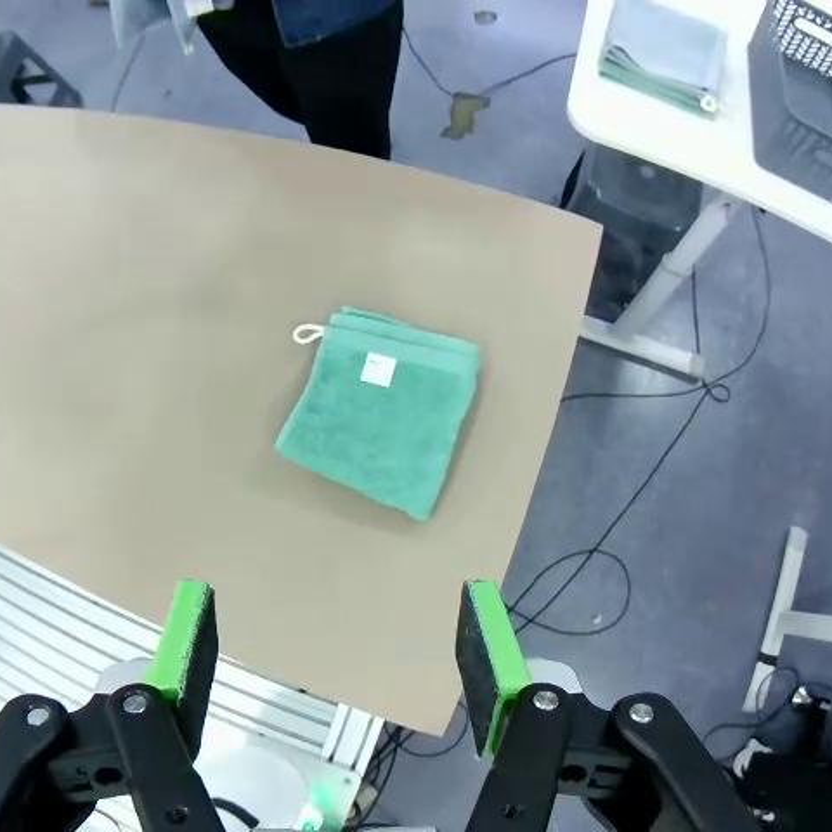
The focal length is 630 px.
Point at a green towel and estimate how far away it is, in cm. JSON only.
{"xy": [377, 420], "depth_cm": 63.0}
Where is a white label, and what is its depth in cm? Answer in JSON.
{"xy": [380, 364], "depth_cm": 64.7}
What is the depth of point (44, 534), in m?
0.68
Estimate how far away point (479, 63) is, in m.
1.76
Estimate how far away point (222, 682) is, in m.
0.75
